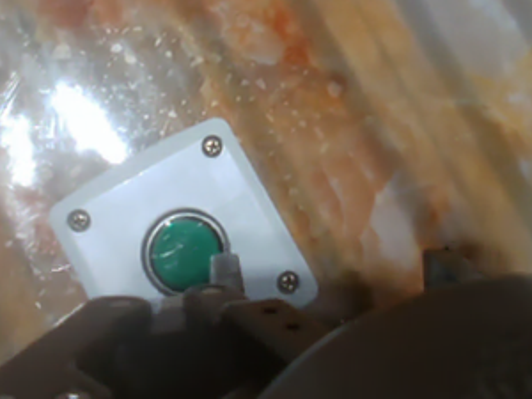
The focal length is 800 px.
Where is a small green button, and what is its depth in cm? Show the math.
Position in the image: (183, 242)
Edges: (166, 287), (200, 221)
Size in the image = √((200 − 166)² + (287 − 221)²) = 74 px
True size ≈ 2.4 cm
Distance from the camera = focal length × true size / size in the image = 800 × 2.4 / 74 = 25.9 cm
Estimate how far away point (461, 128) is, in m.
0.361
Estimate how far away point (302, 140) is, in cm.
35.4
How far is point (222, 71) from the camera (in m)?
0.356
